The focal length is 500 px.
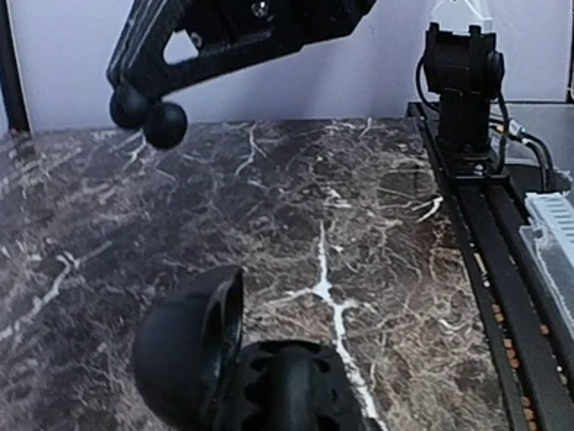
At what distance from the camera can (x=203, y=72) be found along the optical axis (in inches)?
6.85

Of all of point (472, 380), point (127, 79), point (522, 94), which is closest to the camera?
point (127, 79)

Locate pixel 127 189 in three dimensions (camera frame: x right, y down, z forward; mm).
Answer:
(-182, -29, 553)

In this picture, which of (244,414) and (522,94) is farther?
(522,94)

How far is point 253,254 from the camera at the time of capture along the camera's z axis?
41.7 centimetres

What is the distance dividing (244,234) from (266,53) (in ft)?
0.894

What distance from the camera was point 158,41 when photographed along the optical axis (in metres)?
0.157

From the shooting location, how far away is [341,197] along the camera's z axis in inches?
19.68

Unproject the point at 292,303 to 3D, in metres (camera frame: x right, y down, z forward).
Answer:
(0.004, 0.063, 0.358)

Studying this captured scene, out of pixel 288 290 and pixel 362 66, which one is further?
pixel 362 66

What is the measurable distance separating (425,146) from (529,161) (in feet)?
0.440

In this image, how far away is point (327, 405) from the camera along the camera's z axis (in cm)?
7.4

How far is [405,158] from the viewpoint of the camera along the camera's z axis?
0.579 metres

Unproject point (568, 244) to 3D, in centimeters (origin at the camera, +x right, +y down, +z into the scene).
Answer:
(24.0, 2.8, 38.2)

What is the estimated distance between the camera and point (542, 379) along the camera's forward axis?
0.266m

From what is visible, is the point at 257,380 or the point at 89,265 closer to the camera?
the point at 257,380

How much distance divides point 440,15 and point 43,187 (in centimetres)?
51.0

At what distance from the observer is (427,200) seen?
479mm

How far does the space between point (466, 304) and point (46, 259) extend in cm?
36.0

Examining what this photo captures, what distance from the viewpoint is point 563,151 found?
56.0cm

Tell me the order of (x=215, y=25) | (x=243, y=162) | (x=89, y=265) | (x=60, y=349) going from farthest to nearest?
(x=243, y=162) → (x=89, y=265) → (x=60, y=349) → (x=215, y=25)

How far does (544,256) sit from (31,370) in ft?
1.290

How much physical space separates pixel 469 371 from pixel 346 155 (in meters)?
0.360
